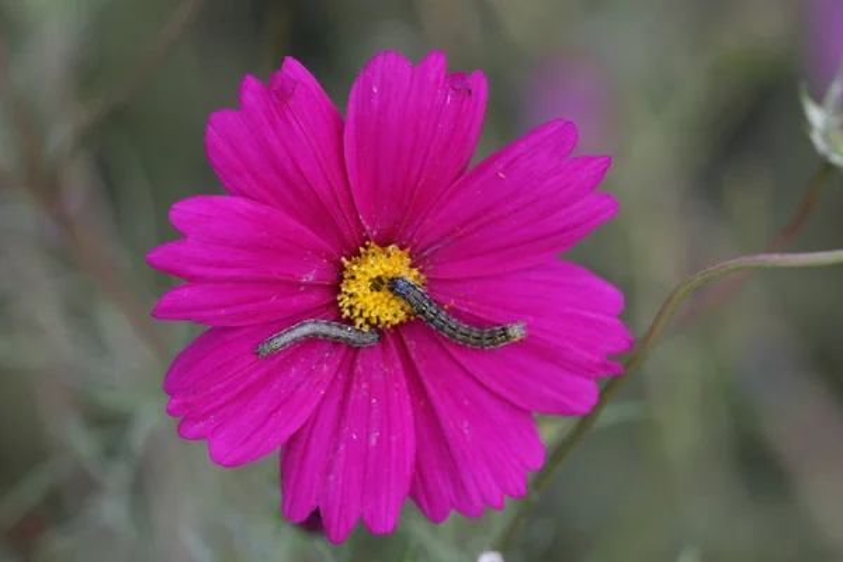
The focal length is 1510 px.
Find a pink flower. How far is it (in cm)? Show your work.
Position in the image: (333, 263)
Edge pixels: (367, 65), (392, 528)
Size in pixels = sqrt((392 - 367)^2 + (528 - 65)^2) = 464 px
Physical size ≈ 6.8 cm
Distance = focal length * physical size / size in pixels = 1510 * 6.8 / 464 = 22.1 cm
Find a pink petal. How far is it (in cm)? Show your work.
Position in the image: (354, 450)
Edge pixels: (326, 534), (394, 339)
Size in pixels = sqrt((394 - 326)^2 + (534 - 339)^2) = 207 px
Physical size ≈ 3.0 cm
Distance = focal length * physical size / size in pixels = 1510 * 3.0 / 207 = 21.9 cm
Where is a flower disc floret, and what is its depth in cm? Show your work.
Position in the image: (375, 287)
Edge pixels: (361, 329), (391, 245)
Size in pixels = sqrt((391 - 361)^2 + (329 - 245)^2) = 89 px
Physical size ≈ 1.4 cm
Distance = focal length * physical size / size in pixels = 1510 * 1.4 / 89 = 23.8 cm
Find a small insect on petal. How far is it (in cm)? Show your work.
Position in the image: (451, 322)
Edge pixels: (389, 290), (521, 339)
Size in pixels = sqrt((521 - 389)^2 + (339 - 290)^2) = 141 px
Physical size ≈ 2.1 cm
Distance = focal length * physical size / size in pixels = 1510 * 2.1 / 141 = 22.5 cm
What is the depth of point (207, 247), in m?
0.209
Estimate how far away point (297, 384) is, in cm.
21.8
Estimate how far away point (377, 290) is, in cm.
23.4
